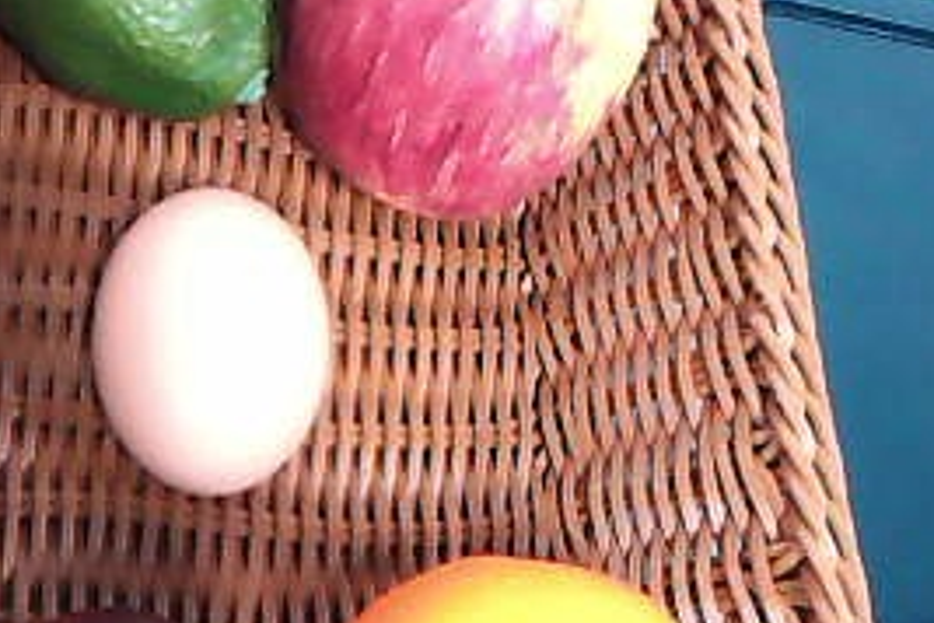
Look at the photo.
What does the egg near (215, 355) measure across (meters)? Somewhere near 0.043m.
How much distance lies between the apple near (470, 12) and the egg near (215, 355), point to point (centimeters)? ~7.9cm
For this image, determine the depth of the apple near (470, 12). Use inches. That's 11.5in.
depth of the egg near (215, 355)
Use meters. Depth: 0.278m.
